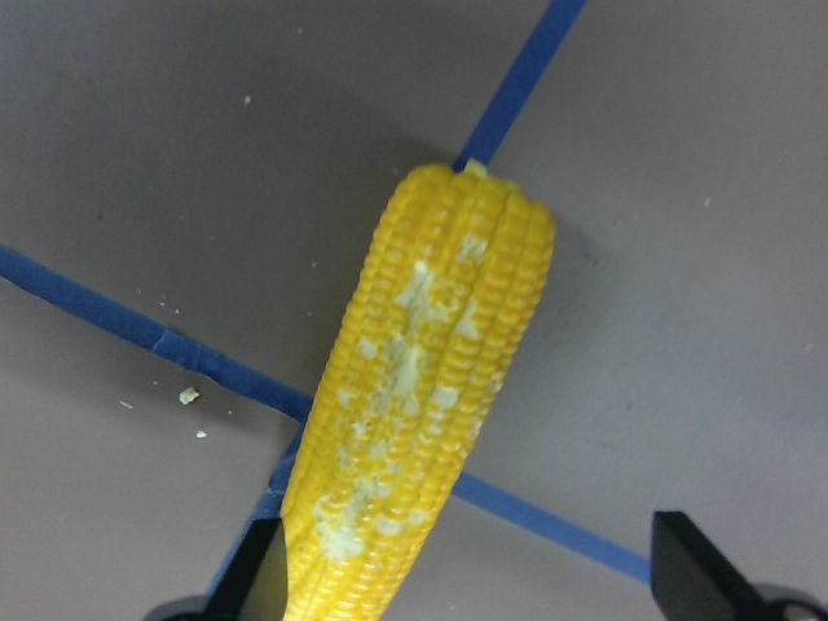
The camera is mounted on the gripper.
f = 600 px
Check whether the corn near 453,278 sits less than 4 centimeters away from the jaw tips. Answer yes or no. No.
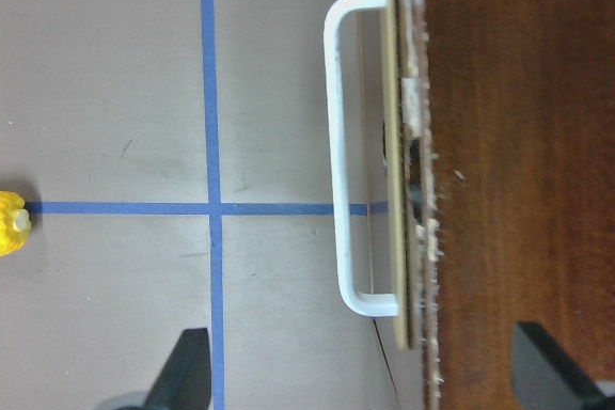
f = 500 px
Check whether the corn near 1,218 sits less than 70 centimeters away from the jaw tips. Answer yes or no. Yes.
